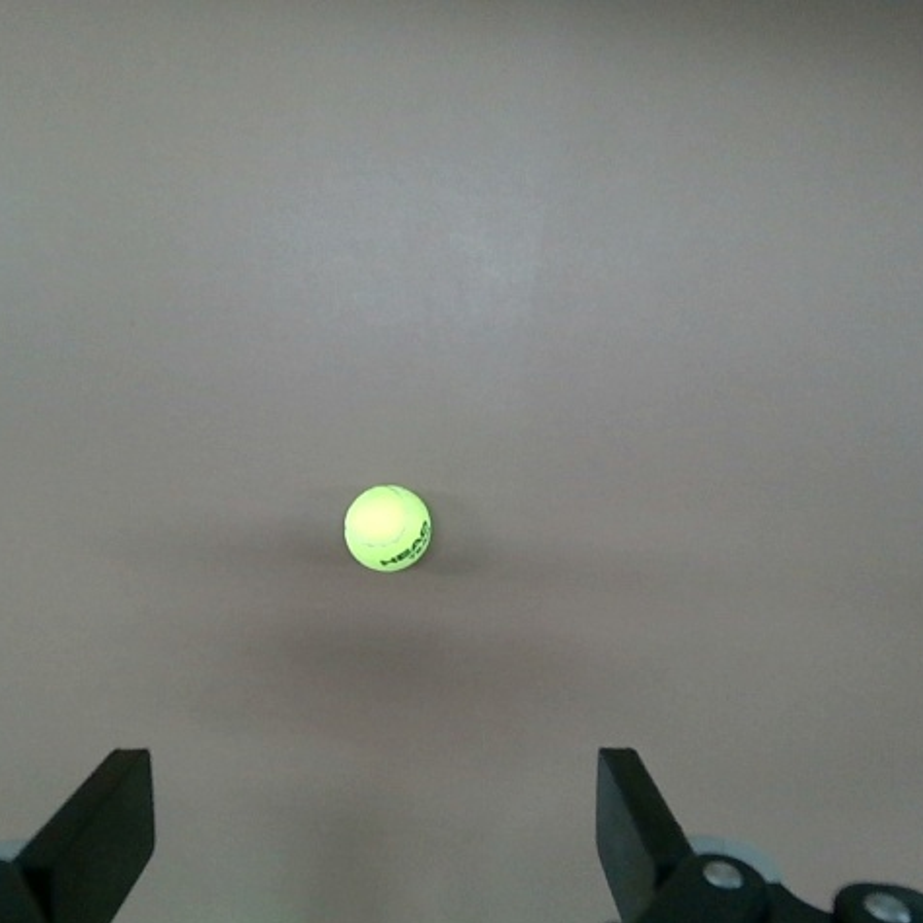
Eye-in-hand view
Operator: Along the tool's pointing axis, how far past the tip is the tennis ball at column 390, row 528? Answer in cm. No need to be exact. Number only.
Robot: 40
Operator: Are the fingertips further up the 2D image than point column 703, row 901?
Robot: yes
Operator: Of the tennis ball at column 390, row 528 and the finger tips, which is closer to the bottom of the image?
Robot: the finger tips
